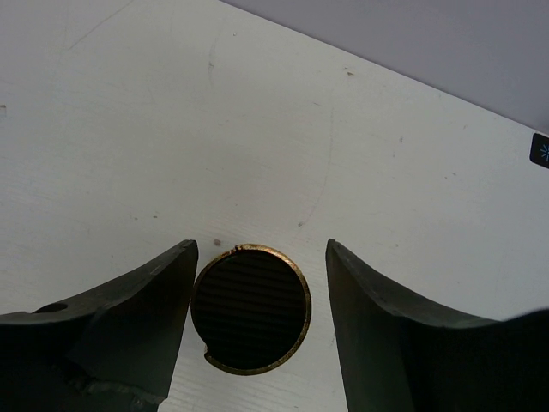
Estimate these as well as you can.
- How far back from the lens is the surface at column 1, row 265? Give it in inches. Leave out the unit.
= 10.0
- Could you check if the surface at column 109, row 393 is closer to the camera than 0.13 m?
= yep
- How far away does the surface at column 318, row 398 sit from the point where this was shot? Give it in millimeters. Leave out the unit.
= 275
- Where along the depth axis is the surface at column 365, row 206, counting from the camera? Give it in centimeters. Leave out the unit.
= 30.7
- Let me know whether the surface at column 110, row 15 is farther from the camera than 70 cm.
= nope
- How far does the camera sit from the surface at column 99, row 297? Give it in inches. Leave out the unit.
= 3.3
